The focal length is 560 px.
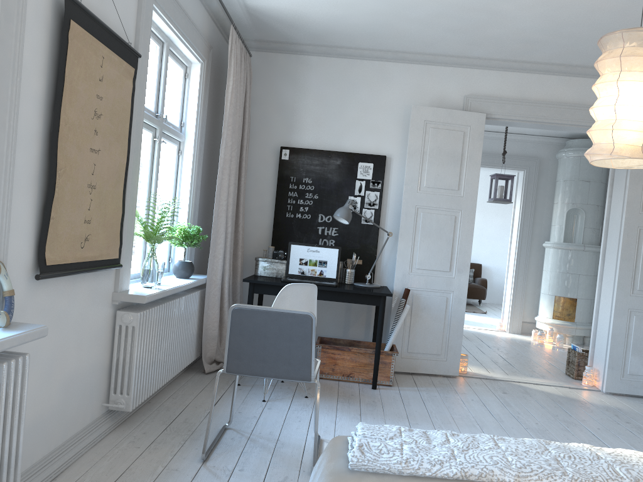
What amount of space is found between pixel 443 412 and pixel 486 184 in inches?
345

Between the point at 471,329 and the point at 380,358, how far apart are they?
3889 mm

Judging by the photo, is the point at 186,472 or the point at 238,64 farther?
the point at 238,64

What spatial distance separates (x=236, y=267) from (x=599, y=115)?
315 cm

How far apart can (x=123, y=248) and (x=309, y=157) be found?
2.34m

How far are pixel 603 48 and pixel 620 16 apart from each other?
1748 mm

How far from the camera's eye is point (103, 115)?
258 cm

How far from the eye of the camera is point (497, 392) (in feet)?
15.1

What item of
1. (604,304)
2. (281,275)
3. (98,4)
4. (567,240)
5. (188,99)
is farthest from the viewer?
(567,240)

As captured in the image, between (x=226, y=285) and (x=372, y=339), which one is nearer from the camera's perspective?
(x=226, y=285)

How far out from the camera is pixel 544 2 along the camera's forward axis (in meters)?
3.65

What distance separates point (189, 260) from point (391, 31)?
7.90ft

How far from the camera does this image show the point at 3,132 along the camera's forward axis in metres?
1.91

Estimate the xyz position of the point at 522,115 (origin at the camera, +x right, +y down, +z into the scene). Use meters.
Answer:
(1.76, -1.19, 4.88)

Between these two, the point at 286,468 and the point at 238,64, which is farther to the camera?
the point at 238,64

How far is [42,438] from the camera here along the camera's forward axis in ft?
7.88

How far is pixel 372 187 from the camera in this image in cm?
495

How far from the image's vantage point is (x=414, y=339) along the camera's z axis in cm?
489

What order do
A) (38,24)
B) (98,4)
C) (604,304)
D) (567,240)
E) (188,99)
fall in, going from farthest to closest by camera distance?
(567,240), (604,304), (188,99), (98,4), (38,24)

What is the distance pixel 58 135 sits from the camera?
2.22 meters

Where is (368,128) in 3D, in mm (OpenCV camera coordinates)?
(420, -1099, 5001)

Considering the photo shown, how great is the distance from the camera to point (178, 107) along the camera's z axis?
4.11m

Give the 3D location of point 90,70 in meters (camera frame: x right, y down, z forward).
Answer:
(-1.00, -0.78, 2.42)
